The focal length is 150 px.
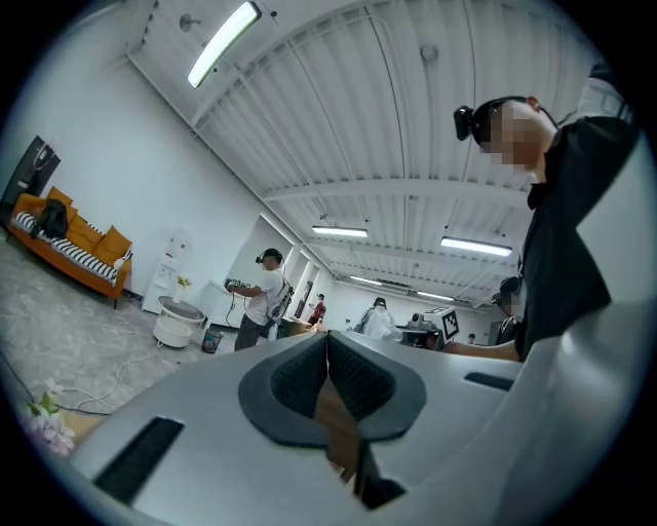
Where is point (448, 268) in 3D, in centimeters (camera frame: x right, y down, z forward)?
(291.9, 25.7, 320.3)

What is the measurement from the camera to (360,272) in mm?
4832

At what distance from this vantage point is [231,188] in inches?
101.10

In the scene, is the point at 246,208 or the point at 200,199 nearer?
the point at 200,199

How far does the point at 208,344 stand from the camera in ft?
5.005

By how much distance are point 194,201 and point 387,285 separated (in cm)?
509.1

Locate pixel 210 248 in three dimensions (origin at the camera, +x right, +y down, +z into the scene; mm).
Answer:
(-2105, -180, 2410)

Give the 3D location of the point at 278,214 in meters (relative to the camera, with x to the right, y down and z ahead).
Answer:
(-1.160, -1.042, 3.506)

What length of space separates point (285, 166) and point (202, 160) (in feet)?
4.947

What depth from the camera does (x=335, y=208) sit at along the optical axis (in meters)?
2.888

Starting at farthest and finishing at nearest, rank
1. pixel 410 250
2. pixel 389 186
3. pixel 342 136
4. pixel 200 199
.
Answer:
pixel 410 250 > pixel 200 199 > pixel 389 186 > pixel 342 136

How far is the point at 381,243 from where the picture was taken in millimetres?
3490

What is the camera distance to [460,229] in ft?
6.841

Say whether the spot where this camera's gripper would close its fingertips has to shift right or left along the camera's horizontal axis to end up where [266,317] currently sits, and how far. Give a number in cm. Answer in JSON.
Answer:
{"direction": "left", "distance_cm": 61.5}

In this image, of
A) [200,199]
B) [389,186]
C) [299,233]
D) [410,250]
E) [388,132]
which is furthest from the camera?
[299,233]

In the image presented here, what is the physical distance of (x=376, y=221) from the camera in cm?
281.4

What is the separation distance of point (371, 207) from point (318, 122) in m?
1.522

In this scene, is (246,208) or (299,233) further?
(299,233)

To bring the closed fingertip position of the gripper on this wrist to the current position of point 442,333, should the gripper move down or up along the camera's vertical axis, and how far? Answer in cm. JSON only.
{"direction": "down", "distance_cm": 9.5}

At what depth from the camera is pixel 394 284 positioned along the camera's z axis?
451.6cm

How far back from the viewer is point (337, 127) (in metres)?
1.450

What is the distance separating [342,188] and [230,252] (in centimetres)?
239.8

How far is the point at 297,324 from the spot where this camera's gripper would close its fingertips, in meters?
4.380

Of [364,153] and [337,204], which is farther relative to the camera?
[337,204]

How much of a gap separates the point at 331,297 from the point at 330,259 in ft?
4.215

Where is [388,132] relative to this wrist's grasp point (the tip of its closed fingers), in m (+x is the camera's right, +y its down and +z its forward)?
(0.631, -1.379, 1.190)

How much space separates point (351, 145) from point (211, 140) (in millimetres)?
2353
